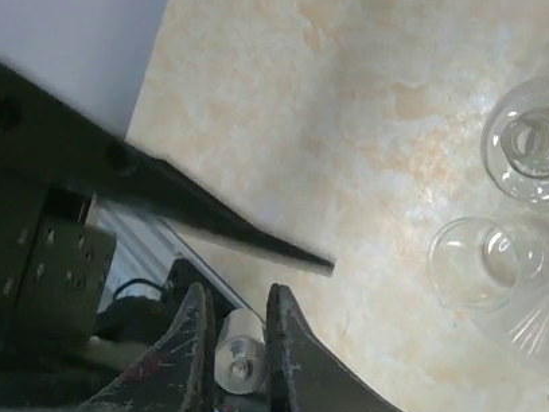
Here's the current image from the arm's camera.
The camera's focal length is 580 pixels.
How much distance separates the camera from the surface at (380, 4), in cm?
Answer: About 45.9 cm.
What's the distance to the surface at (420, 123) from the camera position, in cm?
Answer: It's 44.0 cm away.
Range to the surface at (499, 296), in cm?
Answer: 40.3 cm from the camera.
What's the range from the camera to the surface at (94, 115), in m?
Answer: Around 0.721 m.
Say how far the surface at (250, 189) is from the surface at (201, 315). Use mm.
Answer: About 445 mm.
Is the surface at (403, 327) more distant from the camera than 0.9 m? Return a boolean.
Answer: false
